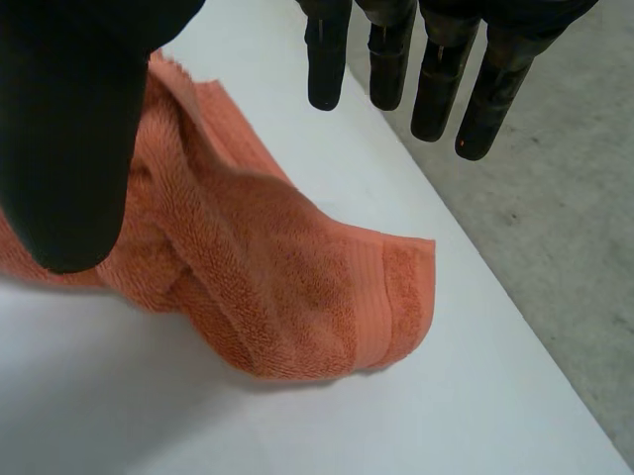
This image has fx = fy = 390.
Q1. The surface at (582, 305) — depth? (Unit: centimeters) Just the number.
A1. 56.5

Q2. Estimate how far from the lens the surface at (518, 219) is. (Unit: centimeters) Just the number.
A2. 61.0

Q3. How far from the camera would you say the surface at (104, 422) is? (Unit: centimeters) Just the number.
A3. 17.9

